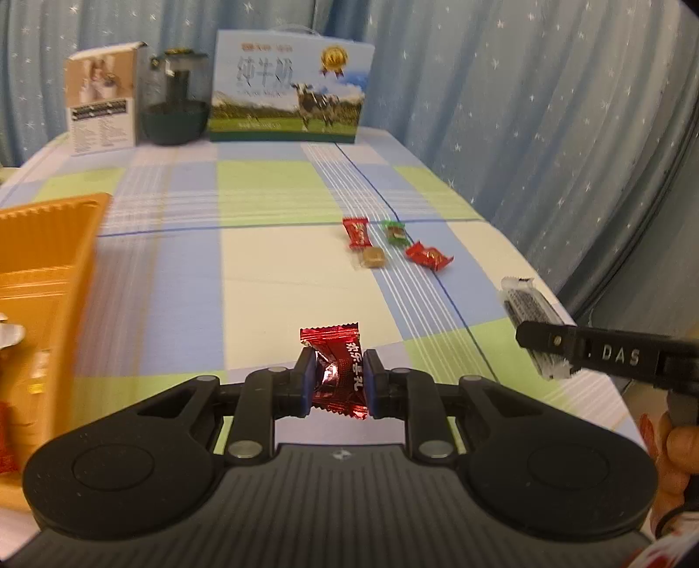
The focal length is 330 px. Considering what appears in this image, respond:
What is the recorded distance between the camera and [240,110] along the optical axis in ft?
1.600

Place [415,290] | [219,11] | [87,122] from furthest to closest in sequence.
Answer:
[219,11] → [87,122] → [415,290]

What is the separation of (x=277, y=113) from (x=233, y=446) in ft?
1.844

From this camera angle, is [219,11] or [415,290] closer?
[415,290]

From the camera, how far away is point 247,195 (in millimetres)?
391

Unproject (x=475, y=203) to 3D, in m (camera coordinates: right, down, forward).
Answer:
(0.403, -0.217, 0.901)

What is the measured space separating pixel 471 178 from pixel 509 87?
294mm

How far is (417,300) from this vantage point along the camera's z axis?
31.4 cm

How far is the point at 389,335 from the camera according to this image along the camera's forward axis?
275mm

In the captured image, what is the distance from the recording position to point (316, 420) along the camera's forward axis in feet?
0.678

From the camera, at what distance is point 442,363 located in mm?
262

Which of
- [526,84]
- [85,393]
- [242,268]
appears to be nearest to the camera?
[85,393]

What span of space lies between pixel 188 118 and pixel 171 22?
421 millimetres

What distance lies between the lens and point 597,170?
752 millimetres

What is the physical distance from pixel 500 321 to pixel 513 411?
0.877ft

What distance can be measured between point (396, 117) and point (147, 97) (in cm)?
58.5

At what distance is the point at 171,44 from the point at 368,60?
20.87 inches

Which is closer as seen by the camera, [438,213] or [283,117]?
[438,213]

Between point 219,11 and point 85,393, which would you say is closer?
point 85,393

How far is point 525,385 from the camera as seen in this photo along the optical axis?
0.837 ft

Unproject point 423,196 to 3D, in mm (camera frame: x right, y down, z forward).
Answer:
(127, -122, 481)

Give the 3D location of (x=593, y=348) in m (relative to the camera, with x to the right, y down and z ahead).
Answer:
(0.125, 0.036, 0.123)

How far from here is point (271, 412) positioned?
75mm
